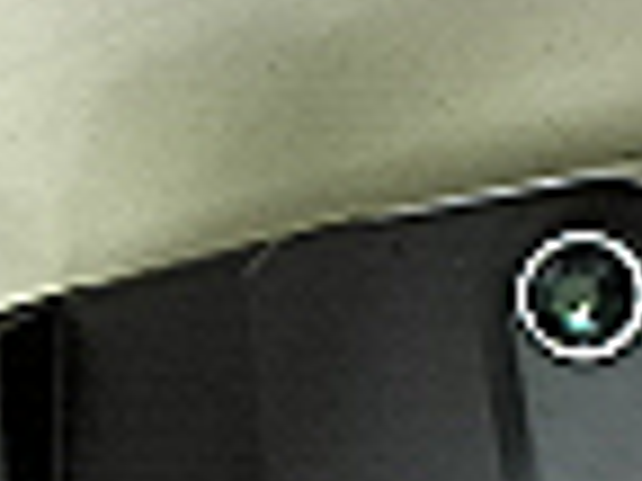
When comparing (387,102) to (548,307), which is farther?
(387,102)

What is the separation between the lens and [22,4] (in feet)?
2.917

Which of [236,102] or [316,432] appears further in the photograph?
[236,102]

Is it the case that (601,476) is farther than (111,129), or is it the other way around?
(111,129)

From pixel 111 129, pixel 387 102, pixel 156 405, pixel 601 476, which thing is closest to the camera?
pixel 601 476

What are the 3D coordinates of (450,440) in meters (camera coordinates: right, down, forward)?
(0.058, 0.090, 0.351)

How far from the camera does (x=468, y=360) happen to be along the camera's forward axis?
35.1cm

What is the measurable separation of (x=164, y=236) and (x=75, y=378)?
0.274 meters

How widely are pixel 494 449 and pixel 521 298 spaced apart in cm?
6.8

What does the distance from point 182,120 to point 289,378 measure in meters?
0.445

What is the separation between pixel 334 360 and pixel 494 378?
80mm

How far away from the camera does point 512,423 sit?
13.31 inches

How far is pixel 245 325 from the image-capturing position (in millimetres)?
470

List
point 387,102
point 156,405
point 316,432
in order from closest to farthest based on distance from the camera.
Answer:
point 316,432, point 156,405, point 387,102

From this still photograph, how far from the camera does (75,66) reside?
0.852m

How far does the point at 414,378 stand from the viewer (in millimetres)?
363

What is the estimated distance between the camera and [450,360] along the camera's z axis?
13.98 inches

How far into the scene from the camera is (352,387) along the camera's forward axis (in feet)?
1.240

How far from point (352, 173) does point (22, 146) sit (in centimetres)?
38.9

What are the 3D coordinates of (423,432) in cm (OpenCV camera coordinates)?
(4.7, 8.7, 35.8)

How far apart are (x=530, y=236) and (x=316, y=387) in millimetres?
127

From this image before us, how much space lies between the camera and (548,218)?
1.099 feet

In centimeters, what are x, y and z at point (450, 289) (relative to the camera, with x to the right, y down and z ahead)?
(5.8, 2.2, 35.8)
